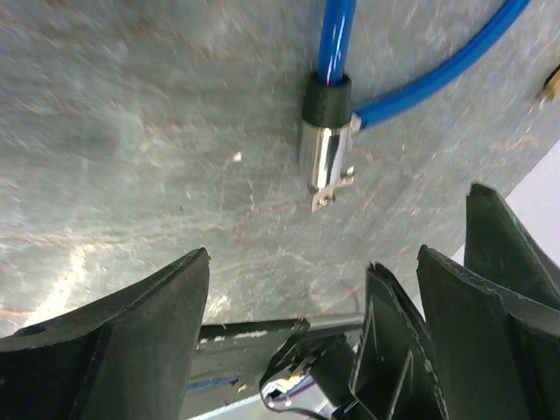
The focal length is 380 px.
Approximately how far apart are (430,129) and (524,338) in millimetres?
247

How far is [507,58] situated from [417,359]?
0.265 m

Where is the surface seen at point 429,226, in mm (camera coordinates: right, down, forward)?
(181, 20, 445)

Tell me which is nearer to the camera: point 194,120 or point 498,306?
point 498,306

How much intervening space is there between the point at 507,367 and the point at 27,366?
0.087 metres

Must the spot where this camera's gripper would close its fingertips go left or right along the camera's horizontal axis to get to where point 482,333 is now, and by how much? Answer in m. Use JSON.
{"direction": "right", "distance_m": 0.035}

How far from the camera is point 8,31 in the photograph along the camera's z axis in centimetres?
11.1

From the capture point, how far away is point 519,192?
0.616 metres

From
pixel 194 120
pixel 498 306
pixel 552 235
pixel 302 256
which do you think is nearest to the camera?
pixel 498 306

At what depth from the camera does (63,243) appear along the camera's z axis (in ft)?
0.543

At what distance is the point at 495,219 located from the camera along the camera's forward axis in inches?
6.69

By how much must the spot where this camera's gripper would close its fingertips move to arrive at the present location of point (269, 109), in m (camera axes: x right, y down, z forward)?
(-0.018, -0.067, 0.033)

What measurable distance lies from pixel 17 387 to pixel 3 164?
0.100 meters

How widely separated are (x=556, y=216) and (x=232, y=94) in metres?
0.646

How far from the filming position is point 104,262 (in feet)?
0.608

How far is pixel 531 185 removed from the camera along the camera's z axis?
60.9cm

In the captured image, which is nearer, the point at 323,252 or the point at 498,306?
the point at 498,306

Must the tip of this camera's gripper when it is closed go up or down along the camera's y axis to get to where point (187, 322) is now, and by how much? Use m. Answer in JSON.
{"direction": "down", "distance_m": 0.018}

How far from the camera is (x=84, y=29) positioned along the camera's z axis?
0.120m

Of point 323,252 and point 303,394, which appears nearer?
point 323,252

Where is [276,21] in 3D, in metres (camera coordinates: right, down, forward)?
(-0.001, -0.076, 0.154)

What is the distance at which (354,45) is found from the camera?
186 mm

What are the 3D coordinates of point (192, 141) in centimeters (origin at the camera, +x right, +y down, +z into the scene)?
(-3.8, -3.0, 16.9)

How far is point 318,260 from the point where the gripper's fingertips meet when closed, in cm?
17.5

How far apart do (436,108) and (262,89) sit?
0.162 metres

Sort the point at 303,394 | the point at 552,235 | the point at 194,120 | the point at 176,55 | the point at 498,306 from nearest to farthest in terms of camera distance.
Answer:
the point at 498,306 < the point at 176,55 < the point at 194,120 < the point at 303,394 < the point at 552,235

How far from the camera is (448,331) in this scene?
0.359 feet
